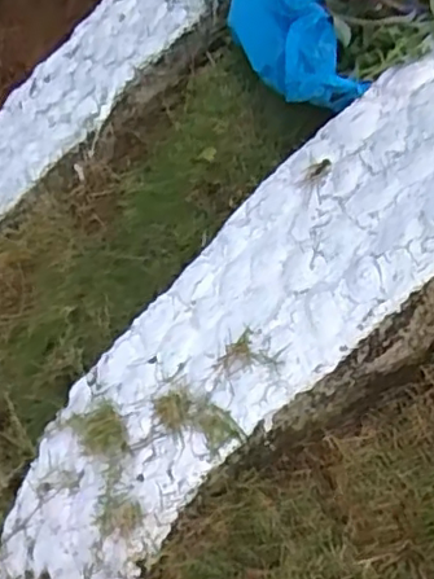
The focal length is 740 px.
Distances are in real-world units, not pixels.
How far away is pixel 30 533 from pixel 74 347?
239mm

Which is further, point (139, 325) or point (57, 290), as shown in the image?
point (57, 290)

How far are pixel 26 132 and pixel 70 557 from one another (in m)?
0.539

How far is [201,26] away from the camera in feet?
2.683

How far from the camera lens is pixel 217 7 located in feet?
2.644

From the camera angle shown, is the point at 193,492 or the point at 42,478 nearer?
the point at 193,492

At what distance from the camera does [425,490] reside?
0.558 metres

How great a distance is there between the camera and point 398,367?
57.0 centimetres

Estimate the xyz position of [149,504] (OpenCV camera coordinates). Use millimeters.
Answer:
(-52, 166, 556)

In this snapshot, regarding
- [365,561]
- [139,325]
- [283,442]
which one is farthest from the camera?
[139,325]

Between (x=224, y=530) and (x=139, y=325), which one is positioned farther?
(x=139, y=325)

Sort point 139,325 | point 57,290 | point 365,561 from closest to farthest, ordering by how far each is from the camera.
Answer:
point 365,561 < point 139,325 < point 57,290

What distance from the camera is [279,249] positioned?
1.923ft

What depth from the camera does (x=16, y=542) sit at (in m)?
0.624

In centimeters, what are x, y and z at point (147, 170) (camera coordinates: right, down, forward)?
(-7.8, -13.2, 84.2)

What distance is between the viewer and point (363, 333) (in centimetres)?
52.2

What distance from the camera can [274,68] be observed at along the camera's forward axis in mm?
700

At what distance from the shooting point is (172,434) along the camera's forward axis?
574mm

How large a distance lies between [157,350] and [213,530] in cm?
15.6

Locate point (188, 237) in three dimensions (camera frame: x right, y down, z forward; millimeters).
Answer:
(-29, -52, 769)

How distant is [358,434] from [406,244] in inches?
6.35

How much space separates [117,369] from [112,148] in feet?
1.111

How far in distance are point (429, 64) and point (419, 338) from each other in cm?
20.8
